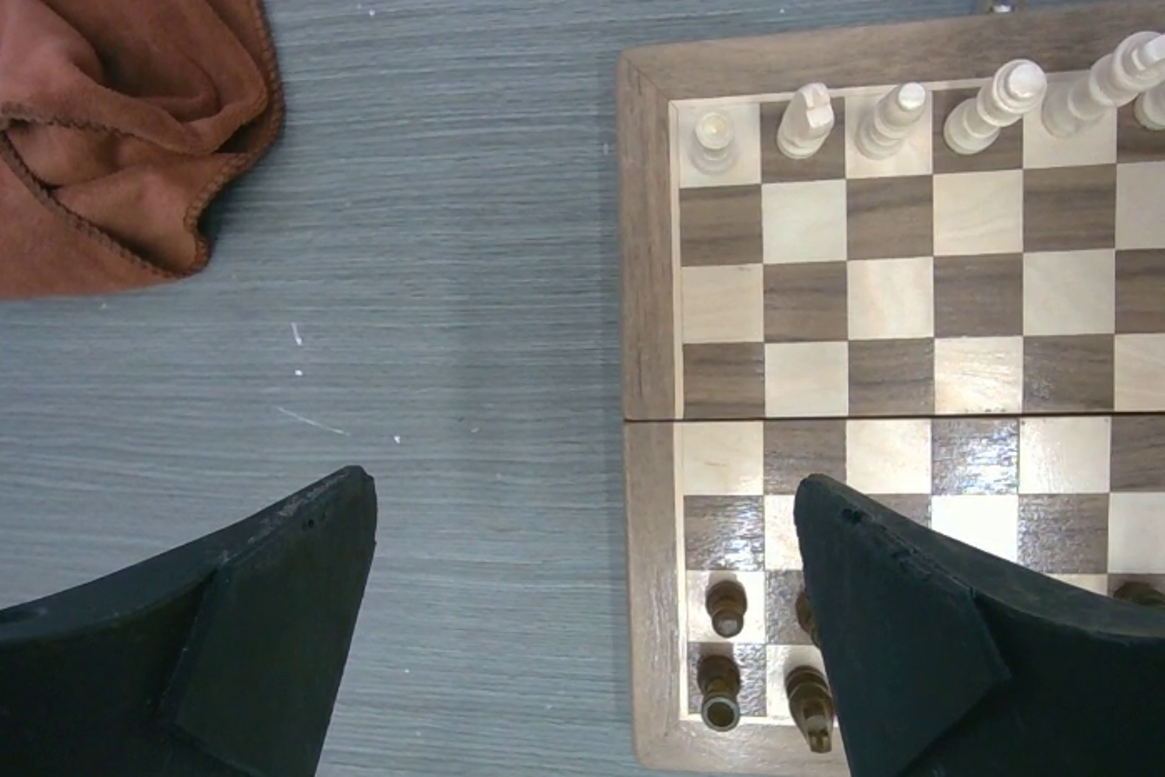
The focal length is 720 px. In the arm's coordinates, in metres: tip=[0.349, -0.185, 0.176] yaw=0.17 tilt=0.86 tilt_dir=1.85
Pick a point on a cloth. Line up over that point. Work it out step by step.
Cloth: pixel (97, 112)
Where the gripper would land: (631, 445)
Offset right in the picture ≈ -0.196 m
Offset up in the picture ≈ 0.125 m
Picture right, in the arm's axes = (cos(yaw), sin(yaw)) = (cos(0.17), sin(0.17)) = (0.986, 0.169)
Picture up, in the arm's axes = (-sin(yaw), cos(yaw)) = (-0.169, 0.986)
Move = offset right · picture right + offset up · picture up = -0.196 · (0.986, 0.169) + 0.125 · (-0.169, 0.986) = (-0.214, 0.090) m
New position = tip + move = (0.349, -0.185) + (-0.214, 0.090) = (0.135, -0.095) m
Distance to move = √((-0.214)² + 0.090²) = 0.232 m
Already lined up (within 0.02 m)? 0.232 ≥ 0.02, so no
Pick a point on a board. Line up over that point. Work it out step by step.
Board: pixel (985, 332)
Where the gripper would land: (631, 445)
Offset right in the picture ≈ 0.130 m
Offset up in the picture ≈ 0.042 m
Picture right, in the arm's axes = (cos(yaw), sin(yaw)) = (cos(0.17), sin(0.17)) = (0.986, 0.169)
Picture up, in the arm's axes = (-sin(yaw), cos(yaw)) = (-0.169, 0.986)
Move = offset right · picture right + offset up · picture up = 0.130 · (0.986, 0.169) + 0.042 · (-0.169, 0.986) = (0.121, 0.063) m
New position = tip + move = (0.349, -0.185) + (0.121, 0.063) = (0.470, -0.122) m
Distance to move = √(0.121² + 0.063²) = 0.136 m
Already lined up (within 0.02 m)? 0.136 ≥ 0.02, so no
